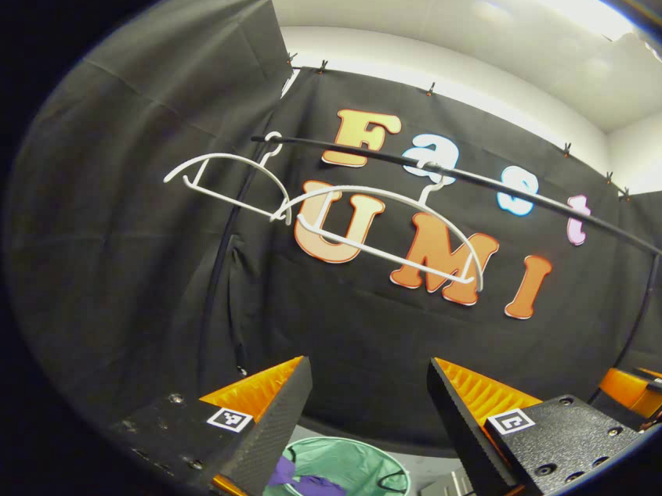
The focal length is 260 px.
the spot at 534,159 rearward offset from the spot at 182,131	13 cm
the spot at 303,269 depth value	88 cm
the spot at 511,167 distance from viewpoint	70 cm
